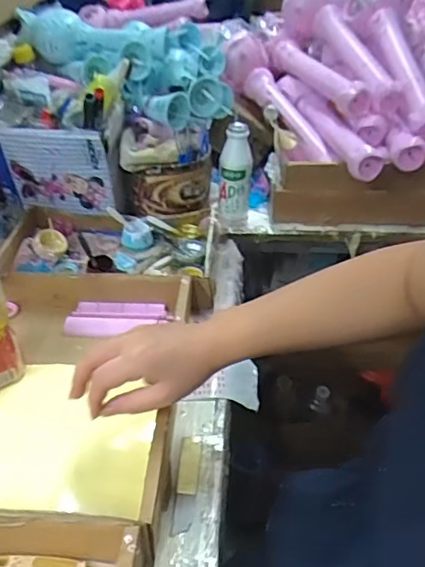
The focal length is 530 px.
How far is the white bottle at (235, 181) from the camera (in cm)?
83.9
